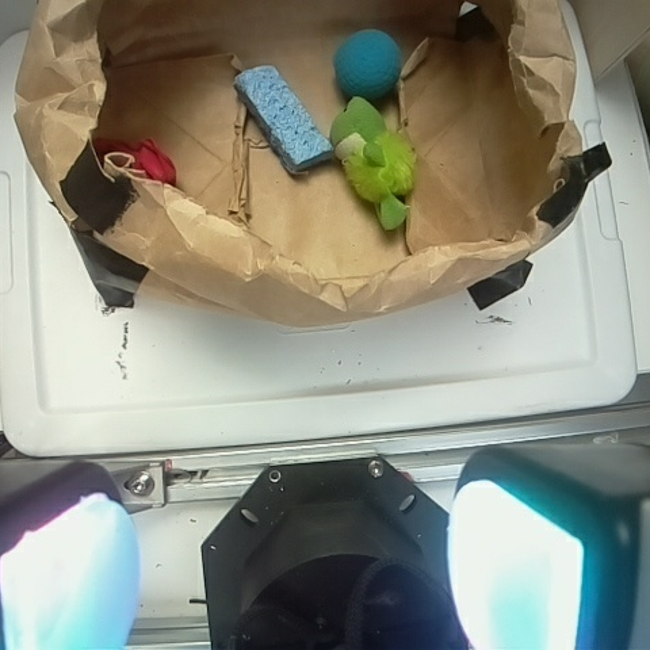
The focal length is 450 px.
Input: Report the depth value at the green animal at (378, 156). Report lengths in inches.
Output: 9.7
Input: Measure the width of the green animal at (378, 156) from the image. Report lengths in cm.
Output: 3.9
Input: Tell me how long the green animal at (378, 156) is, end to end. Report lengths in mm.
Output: 61
